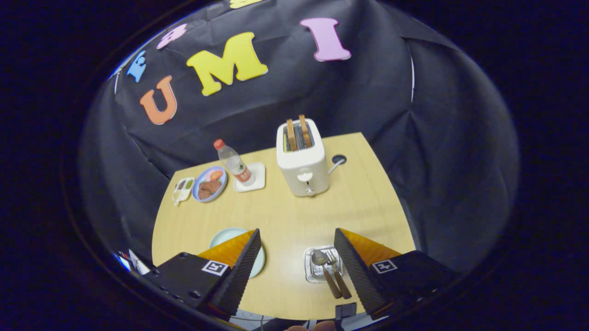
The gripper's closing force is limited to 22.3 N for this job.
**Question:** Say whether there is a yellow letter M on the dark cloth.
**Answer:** Yes, a yellow letter M is on the dark cloth.

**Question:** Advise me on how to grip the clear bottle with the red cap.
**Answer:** Grip it gently around the middle and keep it upright so that it isn't crushed or tipped over.

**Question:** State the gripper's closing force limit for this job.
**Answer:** The closing force limit is 22.3 N.

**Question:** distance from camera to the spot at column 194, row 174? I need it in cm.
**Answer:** About 65.8 cm.

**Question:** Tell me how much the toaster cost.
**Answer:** The photo can't show what the toaster cost, so I can't tell.

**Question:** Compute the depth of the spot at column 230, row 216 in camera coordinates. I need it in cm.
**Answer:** About 45.8 cm.

